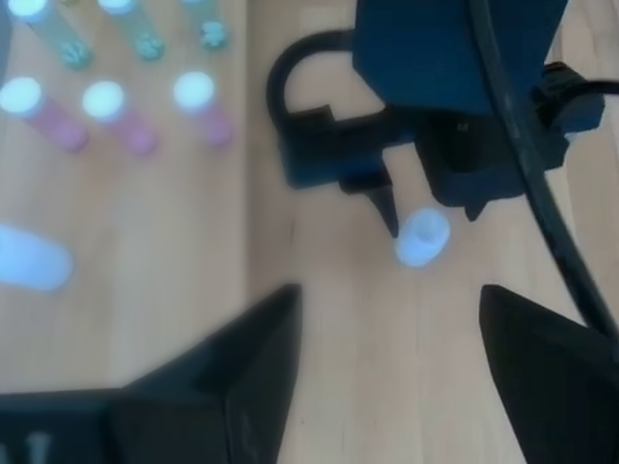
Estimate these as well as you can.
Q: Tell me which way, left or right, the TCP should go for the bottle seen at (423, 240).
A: I'm going with right.
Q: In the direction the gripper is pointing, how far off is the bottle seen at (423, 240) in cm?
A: Around 19.8 centimeters forward.
